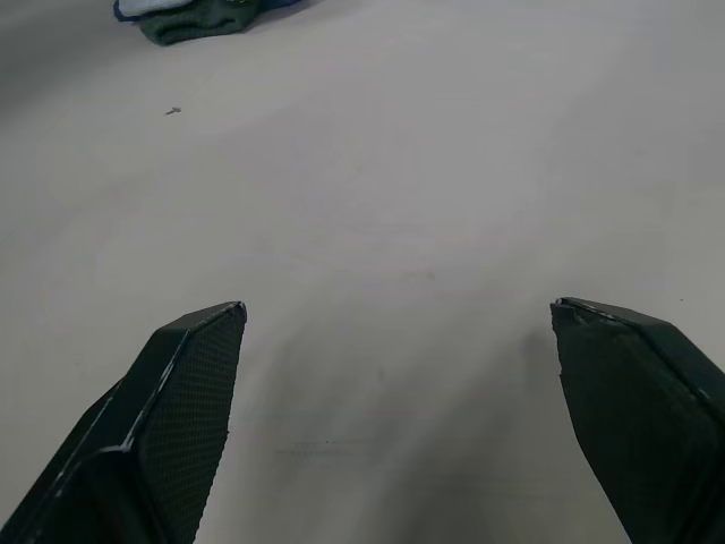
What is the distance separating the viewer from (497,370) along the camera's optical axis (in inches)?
4.71

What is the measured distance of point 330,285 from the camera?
14.8 cm

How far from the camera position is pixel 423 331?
0.435ft

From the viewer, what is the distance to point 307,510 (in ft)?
0.337

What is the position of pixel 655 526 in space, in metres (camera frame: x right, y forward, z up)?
(0.043, 0.064, -0.037)

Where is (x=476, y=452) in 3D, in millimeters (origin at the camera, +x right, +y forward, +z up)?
(29, 106, -43)

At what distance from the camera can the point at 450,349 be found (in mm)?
127

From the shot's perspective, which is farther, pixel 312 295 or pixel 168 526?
pixel 312 295

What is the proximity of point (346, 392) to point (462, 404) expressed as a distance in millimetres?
31

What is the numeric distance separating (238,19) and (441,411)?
0.944 feet

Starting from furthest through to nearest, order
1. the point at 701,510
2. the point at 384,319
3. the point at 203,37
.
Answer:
the point at 203,37
the point at 384,319
the point at 701,510

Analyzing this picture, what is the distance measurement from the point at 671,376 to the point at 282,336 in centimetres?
10.0

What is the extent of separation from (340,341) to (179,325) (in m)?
0.063

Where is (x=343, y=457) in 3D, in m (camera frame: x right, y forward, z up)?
(-0.003, 0.111, -0.047)

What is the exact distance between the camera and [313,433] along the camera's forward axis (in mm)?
116

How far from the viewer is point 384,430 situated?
0.377 ft

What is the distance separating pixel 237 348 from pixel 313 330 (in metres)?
0.043

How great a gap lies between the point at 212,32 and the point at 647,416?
1.082ft

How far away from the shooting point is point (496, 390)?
0.116m

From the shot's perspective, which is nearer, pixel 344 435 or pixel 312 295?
pixel 344 435

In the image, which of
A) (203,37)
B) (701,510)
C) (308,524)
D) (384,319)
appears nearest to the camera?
(701,510)

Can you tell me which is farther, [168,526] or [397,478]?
[397,478]

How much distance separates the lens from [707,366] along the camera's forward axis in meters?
0.063
